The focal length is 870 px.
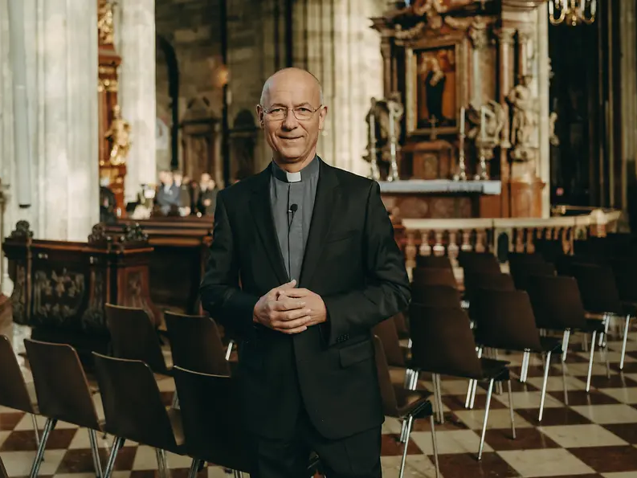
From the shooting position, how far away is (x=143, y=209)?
1628cm

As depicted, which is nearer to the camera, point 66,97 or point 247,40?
point 66,97

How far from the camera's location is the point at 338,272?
2609 millimetres

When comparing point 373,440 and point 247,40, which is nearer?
point 373,440

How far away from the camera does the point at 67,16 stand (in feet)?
30.5

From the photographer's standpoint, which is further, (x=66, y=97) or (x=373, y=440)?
(x=66, y=97)

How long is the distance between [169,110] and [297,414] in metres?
24.7

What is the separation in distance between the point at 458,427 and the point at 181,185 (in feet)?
36.8

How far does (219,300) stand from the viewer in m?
2.63

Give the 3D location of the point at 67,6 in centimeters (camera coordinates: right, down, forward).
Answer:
(-271, -251, 939)

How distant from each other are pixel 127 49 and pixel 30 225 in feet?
30.5

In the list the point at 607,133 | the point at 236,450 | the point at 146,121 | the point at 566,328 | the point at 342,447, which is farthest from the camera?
the point at 607,133

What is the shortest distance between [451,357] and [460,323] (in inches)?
9.2

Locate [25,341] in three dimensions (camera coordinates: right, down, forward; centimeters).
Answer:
(-148, 52, 439)

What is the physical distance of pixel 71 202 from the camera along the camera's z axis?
30.5 feet

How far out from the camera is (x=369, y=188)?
2686mm

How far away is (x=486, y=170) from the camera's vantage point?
17.2 meters

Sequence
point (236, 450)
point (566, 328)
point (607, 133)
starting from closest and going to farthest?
point (236, 450) < point (566, 328) < point (607, 133)

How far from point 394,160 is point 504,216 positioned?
2.50m

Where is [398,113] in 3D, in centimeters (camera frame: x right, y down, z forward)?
(164, -256, 1789)

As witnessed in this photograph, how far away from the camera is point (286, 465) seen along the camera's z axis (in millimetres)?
2557

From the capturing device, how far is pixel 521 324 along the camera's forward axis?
613cm

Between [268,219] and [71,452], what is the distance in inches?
131
